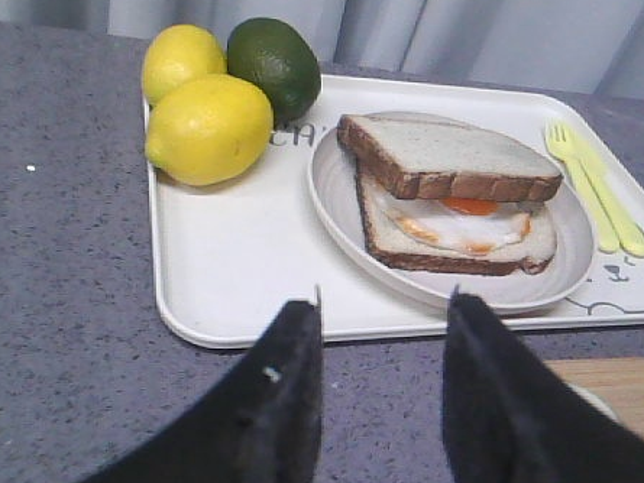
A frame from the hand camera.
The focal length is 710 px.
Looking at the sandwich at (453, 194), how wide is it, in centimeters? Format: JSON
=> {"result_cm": 12.5}
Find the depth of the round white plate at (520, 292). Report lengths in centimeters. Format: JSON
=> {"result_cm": 44.1}
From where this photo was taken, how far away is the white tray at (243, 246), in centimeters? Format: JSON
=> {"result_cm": 41.7}
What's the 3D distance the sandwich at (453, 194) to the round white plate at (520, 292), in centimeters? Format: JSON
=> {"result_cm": 7.5}
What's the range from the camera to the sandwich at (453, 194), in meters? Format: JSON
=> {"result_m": 0.430}
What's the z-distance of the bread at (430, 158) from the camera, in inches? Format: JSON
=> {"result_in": 17.4}
